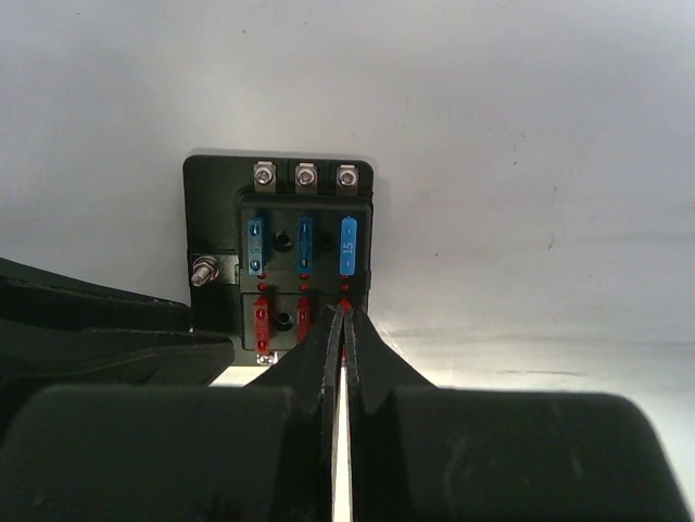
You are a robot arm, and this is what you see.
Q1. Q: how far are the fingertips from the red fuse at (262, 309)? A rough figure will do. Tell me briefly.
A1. Something like 0.03m.

